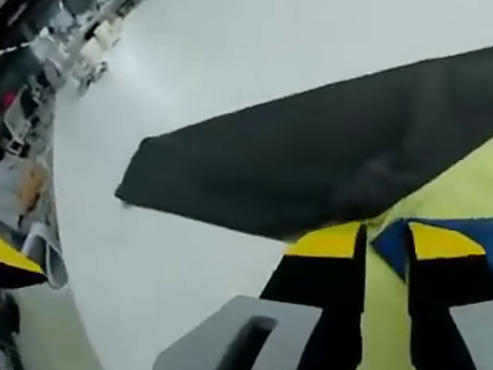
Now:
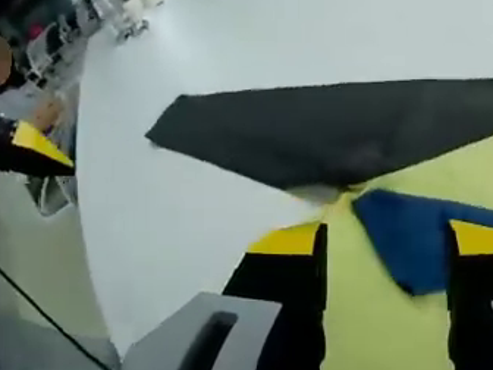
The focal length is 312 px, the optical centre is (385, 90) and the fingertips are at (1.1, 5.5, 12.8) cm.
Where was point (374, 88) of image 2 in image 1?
[363, 84]
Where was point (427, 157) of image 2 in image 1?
[453, 159]
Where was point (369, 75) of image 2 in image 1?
[352, 69]
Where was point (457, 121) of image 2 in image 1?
[478, 104]
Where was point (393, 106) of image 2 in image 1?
[393, 102]
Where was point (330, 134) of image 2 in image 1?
[322, 152]
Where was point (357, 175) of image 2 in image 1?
[368, 201]
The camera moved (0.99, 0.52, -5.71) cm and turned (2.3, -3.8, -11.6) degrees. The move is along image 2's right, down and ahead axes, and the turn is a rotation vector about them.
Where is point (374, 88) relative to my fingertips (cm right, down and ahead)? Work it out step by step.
In image 1: (363, 84)
Lens distortion: small
Corrected for the turn = (363, 84) rotated by (-2.3, 3.8, 11.6) degrees = (384, 94)
Shift in x = 384 − 374 = 10 px
Pixels from centre = 384 − 385 = -1 px
Depth = (focal length × move right − pixels from centre × move ahead) / shift = (312 × 0.99 − (-1) × (-5.71)) / 10 = (308.88 − 5.71) / 10 = 303.17 / 10 = 30.3 cm
Right of the camera = (x − centre x) × depth / focal length = (374 − 385) × 30.3 / 312 = -1.1 cm
Down from the camera = (y − centre y) × depth / focal length = (88 − 90) × 30.3 / 312 = -0.2 cm
Offset = (right, down, depth) − fingertips = (-1.1, -0.2, 30.3) − (1.1, 5.5, 12.8) = (-2.2, -5.7, 17.5) cm
Is that point where the fingertips would close? no
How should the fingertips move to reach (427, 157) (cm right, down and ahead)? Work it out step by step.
In image 1: (453, 159)
Lens distortion: small
Corrected for the turn = (453, 159) rotated by (-2.3, 3.8, 11.6) degrees = (459, 188)
Shift in x = 459 − 427 = 32 px
Pixels from centre = 459 − 385 = 74 px
Depth = (focal length × move right − pixels from centre × move ahead) / shift = (312 × 0.99 − 74 × (-5.71)) / 32 = (308.88 − (-422.54)) / 32 = 731.42 / 32 = 22.9 cm
Right of the camera = (x − centre x) × depth / focal length = (427 − 385) × 22.9 / 312 = 3.1 cm
Down from the camera = (y − centre y) × depth / focal length = (157 − 90) × 22.9 / 312 = 4.9 cm
Offset = (right, down, depth) − fingertips = (3.1, 4.9, 22.9) − (1.1, 5.5, 12.8) = (2.0, -0.6, 10.1) cm
Is that point where the fingertips would close? no
